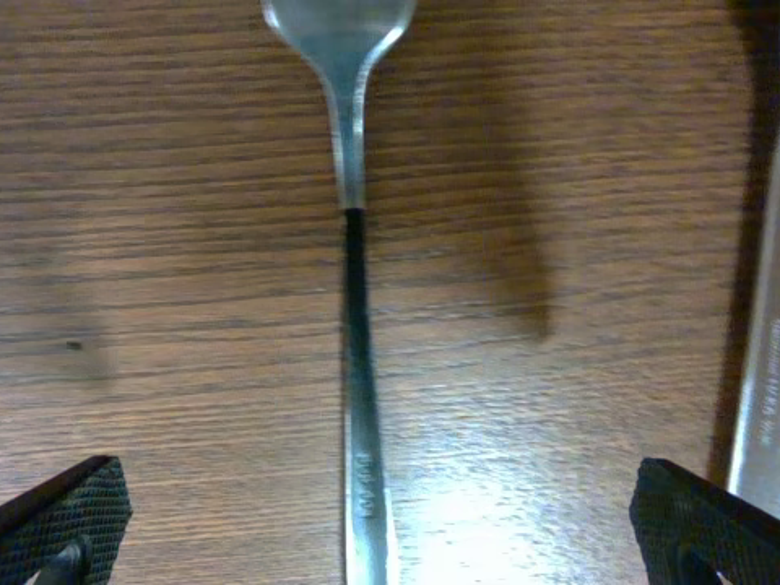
Taken left-right from the claw, the shiny utensil handle at column 759, row 470 is located 10 cm to the right.
For the fingertips to be even with the shiny utensil handle at column 759, row 470, the arm must advance 3 cm.
